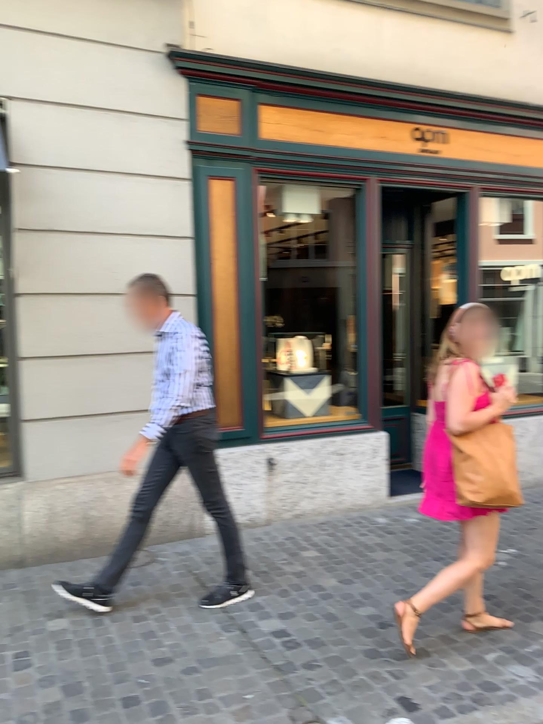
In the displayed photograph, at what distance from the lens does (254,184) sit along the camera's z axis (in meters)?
4.64

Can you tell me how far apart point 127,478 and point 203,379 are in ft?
4.47

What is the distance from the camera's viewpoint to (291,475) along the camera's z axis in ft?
15.7

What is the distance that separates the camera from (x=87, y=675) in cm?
272

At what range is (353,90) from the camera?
4656mm

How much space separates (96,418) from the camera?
409cm

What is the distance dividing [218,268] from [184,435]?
1.64m

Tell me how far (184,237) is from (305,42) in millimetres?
1869

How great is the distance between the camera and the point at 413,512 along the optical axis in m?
4.93

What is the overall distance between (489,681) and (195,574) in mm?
1784

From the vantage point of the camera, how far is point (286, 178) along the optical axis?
4.80m

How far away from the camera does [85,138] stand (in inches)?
156

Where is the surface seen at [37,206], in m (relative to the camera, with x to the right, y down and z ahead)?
(-1.50, -0.97, 3.84)

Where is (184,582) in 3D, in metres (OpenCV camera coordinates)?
(-0.53, 1.33, 3.62)

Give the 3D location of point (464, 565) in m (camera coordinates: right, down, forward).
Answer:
(0.94, 1.01, 2.97)

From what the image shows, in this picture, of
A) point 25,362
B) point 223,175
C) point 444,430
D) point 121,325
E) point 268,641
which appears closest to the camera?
point 444,430

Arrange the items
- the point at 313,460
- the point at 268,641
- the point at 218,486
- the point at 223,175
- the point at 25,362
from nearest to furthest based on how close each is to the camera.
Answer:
1. the point at 268,641
2. the point at 218,486
3. the point at 25,362
4. the point at 223,175
5. the point at 313,460

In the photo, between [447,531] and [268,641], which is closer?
[268,641]

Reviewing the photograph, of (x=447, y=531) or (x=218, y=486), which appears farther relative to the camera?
(x=447, y=531)

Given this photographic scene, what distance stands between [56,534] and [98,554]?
0.31 metres

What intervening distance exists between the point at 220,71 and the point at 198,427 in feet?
8.58

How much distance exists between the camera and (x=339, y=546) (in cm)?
420

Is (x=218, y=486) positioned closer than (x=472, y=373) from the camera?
No
